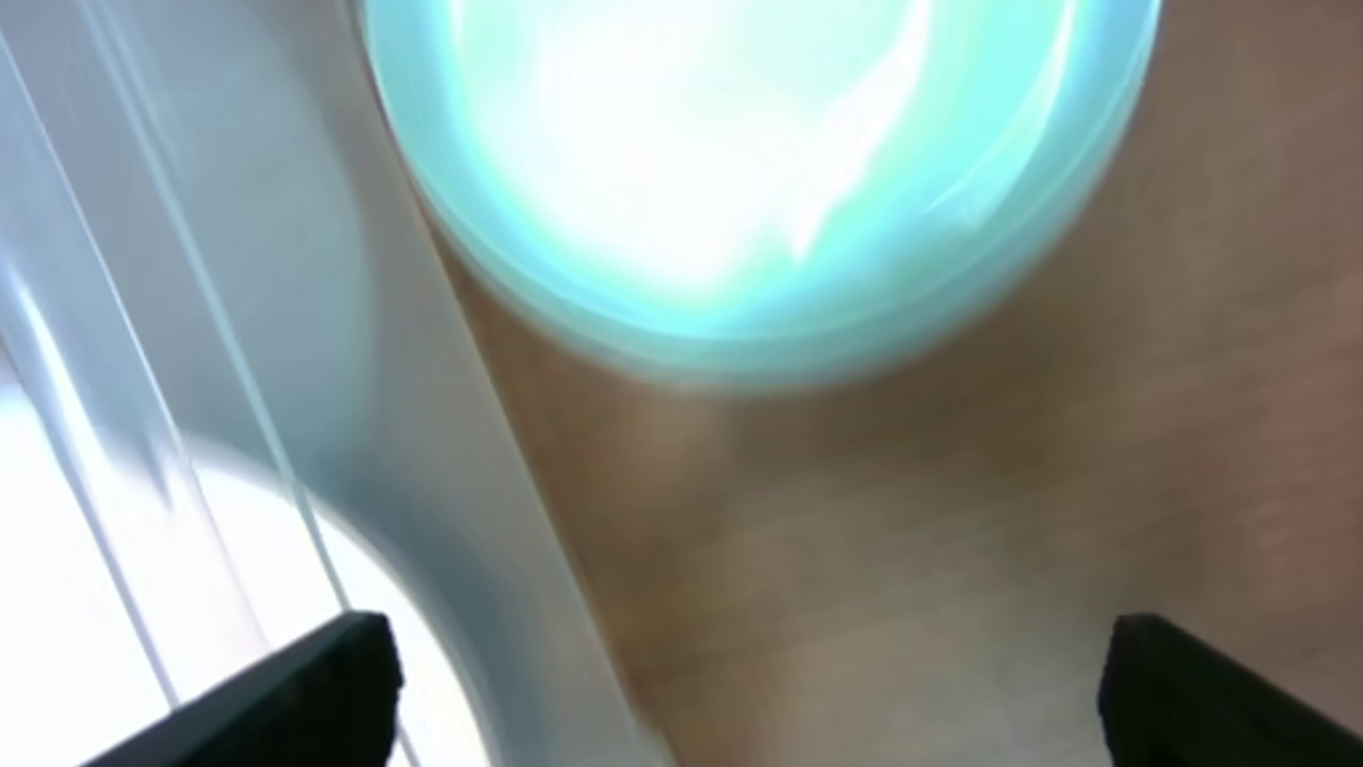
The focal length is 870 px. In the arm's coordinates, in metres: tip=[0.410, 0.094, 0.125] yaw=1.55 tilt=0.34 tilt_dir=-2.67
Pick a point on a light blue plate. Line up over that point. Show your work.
Light blue plate: pixel (760, 89)
Where the gripper would land: (825, 420)
Error right in the picture ≈ -0.018 m
Error up in the picture ≈ 0.084 m
Picture right, in the arm's axes = (cos(yaw), sin(yaw)) = (cos(1.55), sin(1.55)) = (0.021, 1.000)
Picture up, in the arm's axes = (-sin(yaw), cos(yaw)) = (-1.000, 0.021)
Move = error right * picture right + error up * picture up = -0.018 * (0.021, 1.000) + 0.084 * (-1.000, 0.021) = (-0.084, -0.016) m
New position = tip + move = (0.410, 0.094) + (-0.084, -0.016) = (0.326, 0.078) m
Distance to move = sqrt((-0.084)^2 + (-0.016)^2) = 0.086 m
Lined up to begin with (within 0.02 m)? 0.086 >= 0.02, so no
